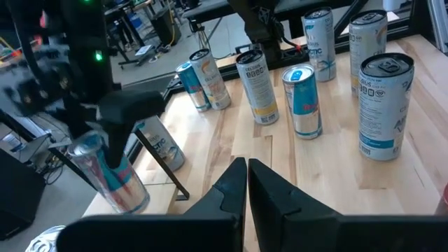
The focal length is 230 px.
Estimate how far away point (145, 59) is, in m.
4.37
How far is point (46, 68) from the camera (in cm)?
20.9
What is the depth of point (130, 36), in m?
4.45
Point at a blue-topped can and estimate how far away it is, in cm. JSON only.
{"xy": [299, 78], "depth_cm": 36.2}
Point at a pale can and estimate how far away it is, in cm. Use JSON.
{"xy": [250, 60], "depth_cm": 42.4}
